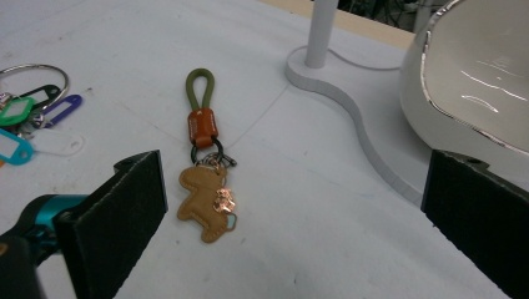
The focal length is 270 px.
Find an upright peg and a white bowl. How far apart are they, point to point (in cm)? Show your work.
Upright peg: pixel (325, 44), depth ≈ 25.5 cm
White bowl: pixel (474, 74), depth ≈ 21.6 cm
Offset in the image plane ≈ 11.9 cm
Depth offset = 25.5 - 21.6 = 3.9 cm
Straight-line distance = √(offset in the image plane² + depth offset²) = √(11.9² + 3.9²) = 12.5 cm
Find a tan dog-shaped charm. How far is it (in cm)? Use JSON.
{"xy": [203, 187], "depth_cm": 19.9}
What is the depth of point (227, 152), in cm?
22.9
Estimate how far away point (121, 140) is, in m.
0.24
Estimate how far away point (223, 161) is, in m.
0.22
